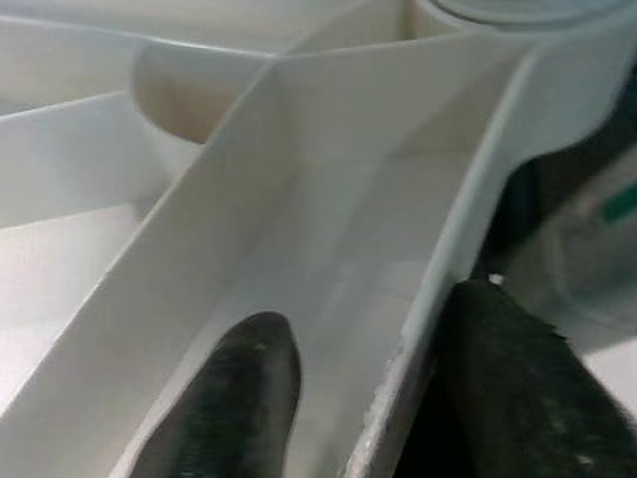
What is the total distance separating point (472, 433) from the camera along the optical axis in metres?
0.077

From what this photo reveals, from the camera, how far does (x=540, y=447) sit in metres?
0.060

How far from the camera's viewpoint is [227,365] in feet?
0.244

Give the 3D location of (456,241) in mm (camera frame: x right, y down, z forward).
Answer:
(24, 0, 93)

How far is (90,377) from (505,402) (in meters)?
0.082

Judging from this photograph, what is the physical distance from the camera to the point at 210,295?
0.143 m

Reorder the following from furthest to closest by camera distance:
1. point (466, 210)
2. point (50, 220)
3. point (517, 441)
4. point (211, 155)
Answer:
point (50, 220)
point (211, 155)
point (466, 210)
point (517, 441)

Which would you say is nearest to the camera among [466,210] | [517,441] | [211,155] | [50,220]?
[517,441]

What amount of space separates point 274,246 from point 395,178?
4.1 cm

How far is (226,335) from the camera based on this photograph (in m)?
0.085

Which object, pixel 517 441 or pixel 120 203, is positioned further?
pixel 120 203

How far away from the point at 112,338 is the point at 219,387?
0.053 metres

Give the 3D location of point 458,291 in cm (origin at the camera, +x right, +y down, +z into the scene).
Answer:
(2.4, 0.9, 9.2)

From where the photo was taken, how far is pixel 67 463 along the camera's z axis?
0.108m

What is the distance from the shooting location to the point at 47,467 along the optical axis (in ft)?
0.341

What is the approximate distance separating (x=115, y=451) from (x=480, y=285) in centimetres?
8.7

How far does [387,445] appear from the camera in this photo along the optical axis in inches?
3.12

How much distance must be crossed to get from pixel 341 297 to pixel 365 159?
0.047 meters

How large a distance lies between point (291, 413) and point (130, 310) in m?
0.052

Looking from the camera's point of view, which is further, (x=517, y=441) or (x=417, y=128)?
(x=417, y=128)

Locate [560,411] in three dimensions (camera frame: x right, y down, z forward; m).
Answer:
(0.027, 0.020, 0.060)

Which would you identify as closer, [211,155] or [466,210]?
[466,210]

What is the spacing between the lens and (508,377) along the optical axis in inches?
2.78
